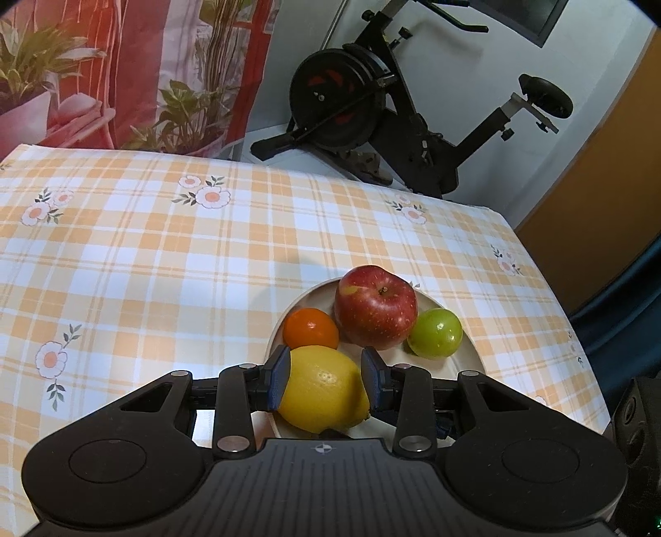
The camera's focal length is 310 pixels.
### Suppose the small round orange mandarin seen at column 306, row 327 gets packed so it sits right over the green fruit seen at column 437, row 332. In the photo, does the small round orange mandarin seen at column 306, row 327 move right or left?
right

### Suppose you skip the big yellow lemon seen at column 324, row 392 except when it is farther from the camera than the green fruit seen at column 437, row 332. Do you skip the big yellow lemon seen at column 324, row 392?
yes

### To reach the green fruit seen at column 437, row 332 starting at the small round orange mandarin seen at column 306, row 327, which would be the wrong way to move in the image, right or left?
left

### Suppose a radar at the camera lens pinged once. Would the echo off the big yellow lemon seen at column 324, row 392 arrive after the echo off the green fruit seen at column 437, row 332?
no

